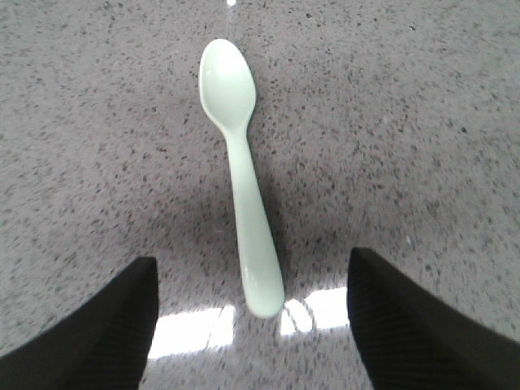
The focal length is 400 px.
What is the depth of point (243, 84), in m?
0.23
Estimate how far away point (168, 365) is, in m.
0.23
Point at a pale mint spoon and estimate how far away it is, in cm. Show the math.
Position in the image: (226, 84)
Opposite edges: (218, 39), (265, 317)
Size in pixels = sqrt((265 - 218)**2 + (317 - 39)**2) = 282 px
Real size ~ 16.2 cm
Distance = focal length * real size / size in pixels = 400 * 16.2 / 282 = 23.0 cm
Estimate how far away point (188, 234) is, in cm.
23.5
